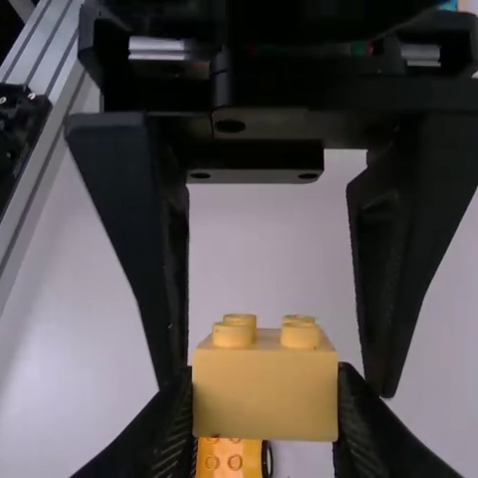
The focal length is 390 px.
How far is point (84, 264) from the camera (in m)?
0.383
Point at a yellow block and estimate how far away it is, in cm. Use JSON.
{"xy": [265, 382], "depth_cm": 8.4}
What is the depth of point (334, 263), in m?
0.333
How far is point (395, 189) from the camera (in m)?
0.106
